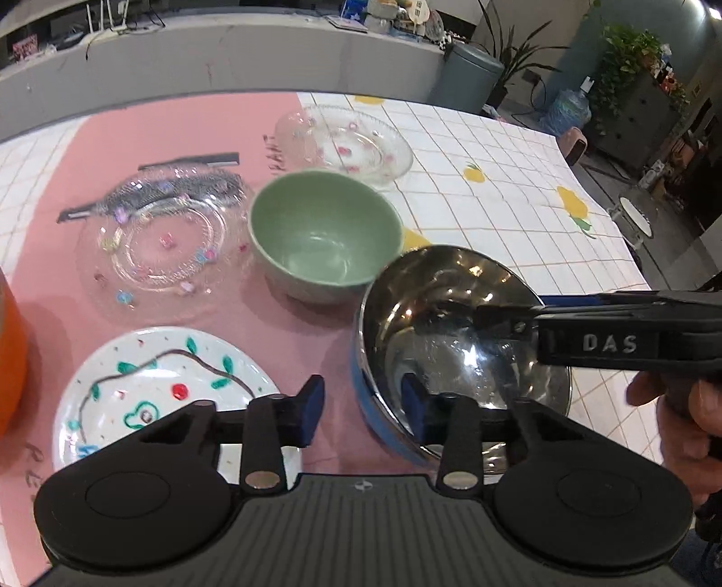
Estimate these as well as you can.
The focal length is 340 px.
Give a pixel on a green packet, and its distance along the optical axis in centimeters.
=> I can't find the green packet in this picture.
Estimate the distance from the camera to the surface at (519, 203).
=> Its depth is about 39.4 centimetres.
